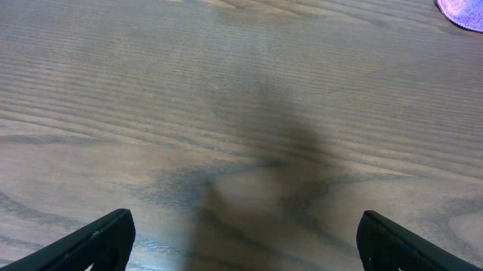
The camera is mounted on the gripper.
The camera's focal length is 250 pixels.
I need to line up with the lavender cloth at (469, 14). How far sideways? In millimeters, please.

Roughly 268 millimetres right for the lavender cloth.

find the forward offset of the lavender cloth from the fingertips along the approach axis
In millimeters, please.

The lavender cloth: 254 millimetres.

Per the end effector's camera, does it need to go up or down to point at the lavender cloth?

The gripper should go up.

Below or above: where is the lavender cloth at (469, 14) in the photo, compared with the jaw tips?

In the photo, the lavender cloth at (469, 14) is above the jaw tips.

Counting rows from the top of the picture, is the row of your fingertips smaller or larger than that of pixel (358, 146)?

The row number is larger for the fingertips.

